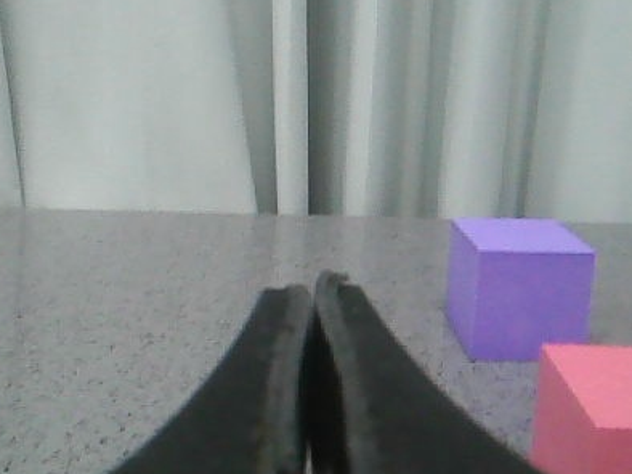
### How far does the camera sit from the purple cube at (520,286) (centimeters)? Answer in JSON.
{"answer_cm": 40.8}

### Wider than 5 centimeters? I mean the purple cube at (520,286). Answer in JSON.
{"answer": true}

